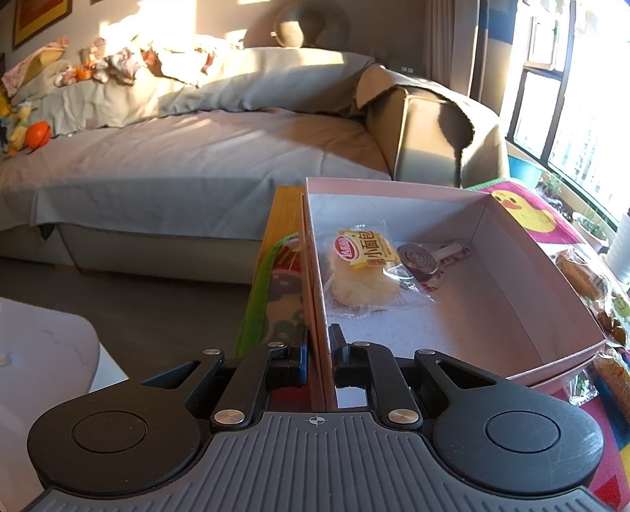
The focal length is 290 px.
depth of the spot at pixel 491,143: 0.563 m.
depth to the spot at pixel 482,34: 0.646 m.
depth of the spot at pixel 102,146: 0.778 m.
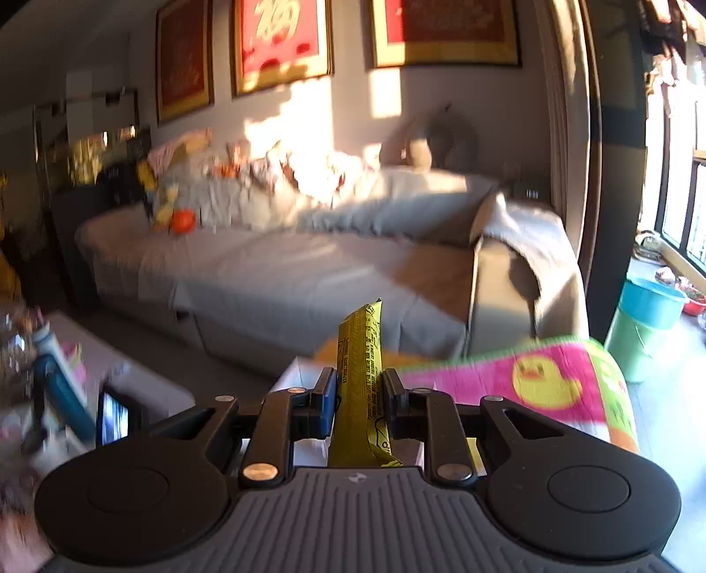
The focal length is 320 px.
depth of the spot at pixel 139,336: 1.492 m.
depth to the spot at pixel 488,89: 1.145 m.
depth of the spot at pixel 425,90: 1.264 m.
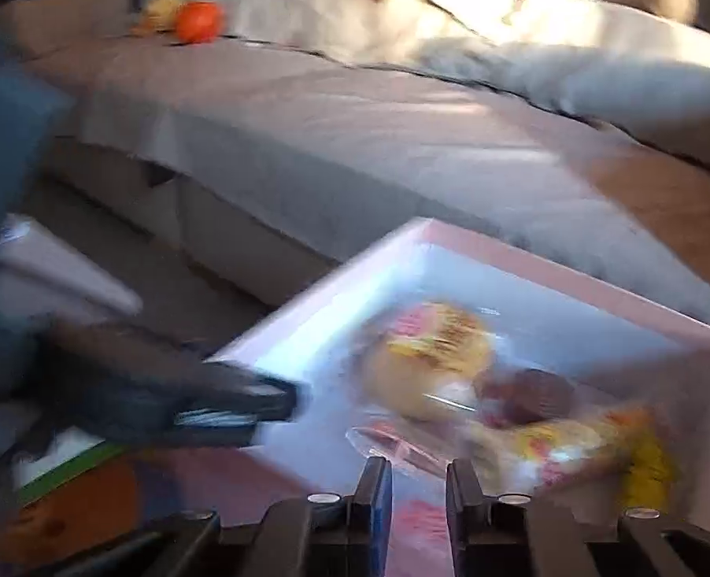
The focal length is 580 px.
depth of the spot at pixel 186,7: 1.611 m.
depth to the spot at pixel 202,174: 1.146 m.
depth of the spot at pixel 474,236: 0.332 m.
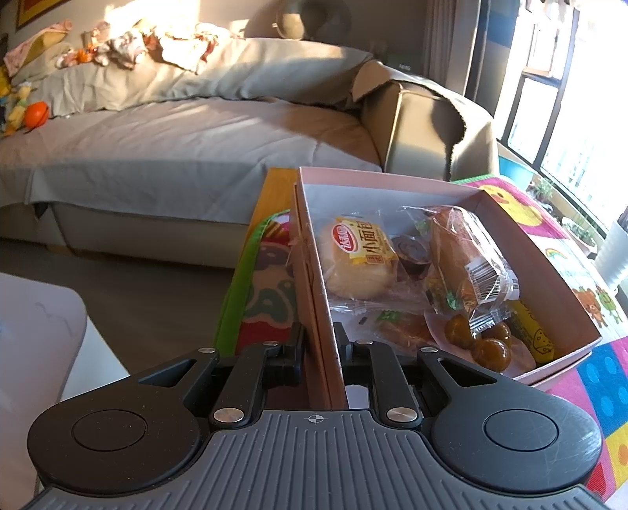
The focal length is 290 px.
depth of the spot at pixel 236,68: 0.975 m.
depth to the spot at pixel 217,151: 0.644 m.
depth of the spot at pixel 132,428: 0.048 m.
